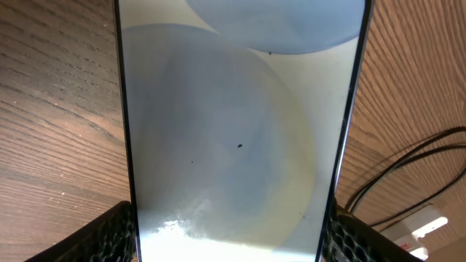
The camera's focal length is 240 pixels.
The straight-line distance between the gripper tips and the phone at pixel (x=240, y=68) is 5.8 centimetres.
